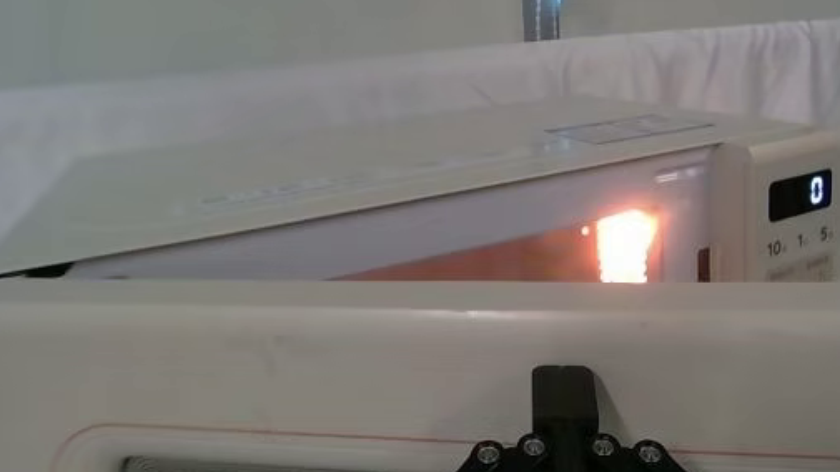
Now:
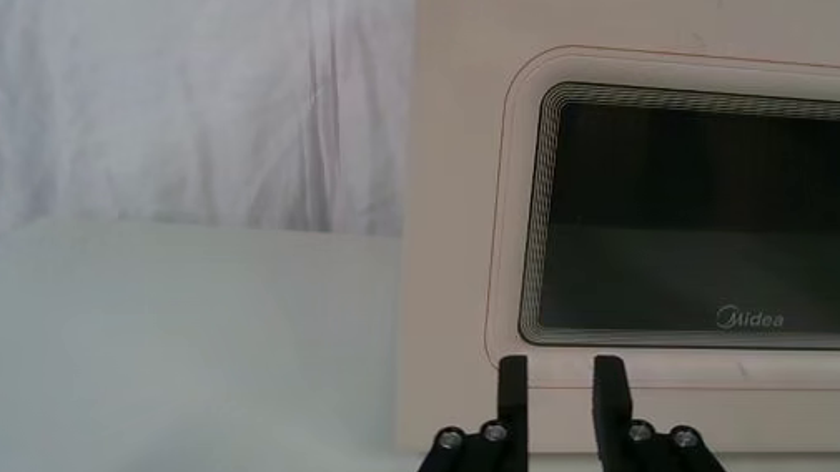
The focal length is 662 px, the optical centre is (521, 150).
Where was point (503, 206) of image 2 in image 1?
out of view
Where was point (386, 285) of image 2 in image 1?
out of view
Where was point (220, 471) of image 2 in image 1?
out of view
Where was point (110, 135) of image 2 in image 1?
out of view
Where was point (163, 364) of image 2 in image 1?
out of view
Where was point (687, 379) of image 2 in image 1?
out of view
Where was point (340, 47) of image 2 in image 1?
out of view
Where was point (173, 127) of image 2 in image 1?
out of view
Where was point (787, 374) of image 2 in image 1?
out of view
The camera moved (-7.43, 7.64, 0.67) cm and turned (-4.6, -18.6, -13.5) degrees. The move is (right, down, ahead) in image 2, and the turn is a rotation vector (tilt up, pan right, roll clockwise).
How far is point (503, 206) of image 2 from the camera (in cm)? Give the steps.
Same point in image 1: out of view, so can't triangulate
Estimated depth: about 28.7 cm
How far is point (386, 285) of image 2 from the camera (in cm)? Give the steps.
Same point in image 1: out of view, so can't triangulate
Estimated depth: about 52.4 cm
